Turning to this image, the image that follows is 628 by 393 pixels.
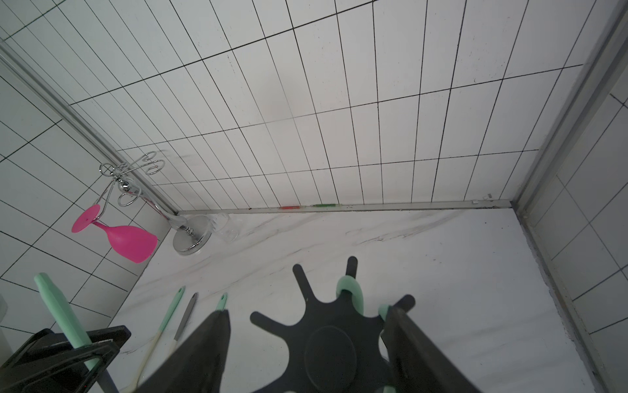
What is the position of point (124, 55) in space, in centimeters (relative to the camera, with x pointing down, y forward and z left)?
(-29.9, 49.7, 41.0)

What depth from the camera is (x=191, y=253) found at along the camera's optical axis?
29.71 inches

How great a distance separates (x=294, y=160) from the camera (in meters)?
0.620

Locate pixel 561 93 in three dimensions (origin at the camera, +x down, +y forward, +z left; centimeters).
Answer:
(-16.6, 37.9, -44.4)

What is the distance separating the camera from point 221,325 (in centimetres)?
9.0

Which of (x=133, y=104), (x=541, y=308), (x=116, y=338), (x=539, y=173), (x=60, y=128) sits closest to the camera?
(x=116, y=338)

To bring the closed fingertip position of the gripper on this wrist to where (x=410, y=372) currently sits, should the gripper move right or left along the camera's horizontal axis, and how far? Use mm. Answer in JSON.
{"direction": "right", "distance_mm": 37}

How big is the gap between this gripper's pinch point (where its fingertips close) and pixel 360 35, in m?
0.431

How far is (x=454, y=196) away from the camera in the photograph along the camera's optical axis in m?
0.589

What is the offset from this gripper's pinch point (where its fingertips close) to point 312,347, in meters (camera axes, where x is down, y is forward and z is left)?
(0.024, 0.021, -0.003)

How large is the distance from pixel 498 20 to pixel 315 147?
0.380 metres

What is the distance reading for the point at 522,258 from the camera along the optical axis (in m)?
0.460

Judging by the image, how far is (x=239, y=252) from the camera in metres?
0.698

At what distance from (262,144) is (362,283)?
421 mm

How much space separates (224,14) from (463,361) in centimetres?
72.5

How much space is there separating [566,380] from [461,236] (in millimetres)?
257

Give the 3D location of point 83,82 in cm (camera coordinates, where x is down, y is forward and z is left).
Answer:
(-28.1, 57.7, 58.5)

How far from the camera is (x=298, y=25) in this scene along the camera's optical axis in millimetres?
388

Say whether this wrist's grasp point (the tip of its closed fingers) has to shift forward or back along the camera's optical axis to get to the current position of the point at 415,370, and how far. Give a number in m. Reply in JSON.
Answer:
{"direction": "back", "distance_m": 0.022}

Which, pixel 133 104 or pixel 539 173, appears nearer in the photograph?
pixel 539 173

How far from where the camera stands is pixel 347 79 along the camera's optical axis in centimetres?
43.6

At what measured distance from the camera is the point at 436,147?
1.642 feet

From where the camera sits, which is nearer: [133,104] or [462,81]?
[462,81]

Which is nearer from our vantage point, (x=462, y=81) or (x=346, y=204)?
(x=462, y=81)

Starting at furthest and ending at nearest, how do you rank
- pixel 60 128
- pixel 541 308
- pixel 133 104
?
pixel 60 128
pixel 133 104
pixel 541 308

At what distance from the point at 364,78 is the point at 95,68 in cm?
64.7

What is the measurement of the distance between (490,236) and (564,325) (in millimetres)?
176
